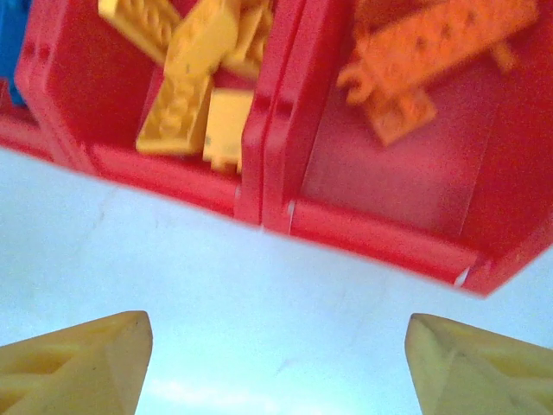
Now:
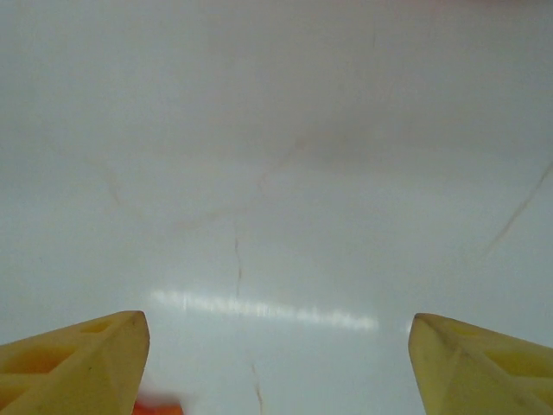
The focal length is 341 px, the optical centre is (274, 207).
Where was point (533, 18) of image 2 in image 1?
[456, 294]
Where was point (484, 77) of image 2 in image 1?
hidden
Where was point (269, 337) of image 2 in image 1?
out of view
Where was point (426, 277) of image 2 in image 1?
out of view
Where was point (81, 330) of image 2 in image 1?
on the gripper
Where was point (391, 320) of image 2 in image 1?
out of view
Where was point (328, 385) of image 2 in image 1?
out of view
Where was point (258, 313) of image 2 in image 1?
out of view
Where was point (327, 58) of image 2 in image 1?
[312, 303]
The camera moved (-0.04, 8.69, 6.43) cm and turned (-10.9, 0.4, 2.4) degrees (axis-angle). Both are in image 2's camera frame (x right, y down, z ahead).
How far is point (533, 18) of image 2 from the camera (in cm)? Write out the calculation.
Same point in image 1: (456, 294)
Lens distortion: small
Corrected for the turn = (456, 294) rotated by (10.9, -0.4, -2.4) degrees = (450, 220)
Disparity in y = 220 − 18 = 202 px
Pixels from centre = 220 − 207 = 13 px
Depth = (focal length × move down − pixels from centre × move ahead) / disparity = (341 × 8.69 − 13 × 6.43) / 202 = (2963.29 − 83.59) / 202 = 2879.7 / 202 = 14.3 cm
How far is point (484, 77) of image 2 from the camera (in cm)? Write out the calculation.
Same point in image 1: hidden, so can't triangulate
Depth by eye ≈ 14.7 cm
